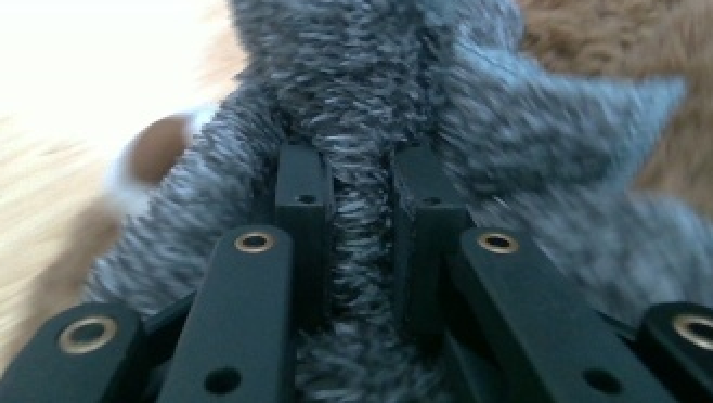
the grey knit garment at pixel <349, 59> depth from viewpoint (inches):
4.0
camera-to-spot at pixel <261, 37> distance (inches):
4.2
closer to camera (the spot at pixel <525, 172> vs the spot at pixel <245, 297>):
spot at pixel <245, 297>
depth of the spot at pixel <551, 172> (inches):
4.5
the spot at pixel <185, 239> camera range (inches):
3.9
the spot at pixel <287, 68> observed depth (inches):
4.1
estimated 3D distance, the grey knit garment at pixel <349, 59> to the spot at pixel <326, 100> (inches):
0.4
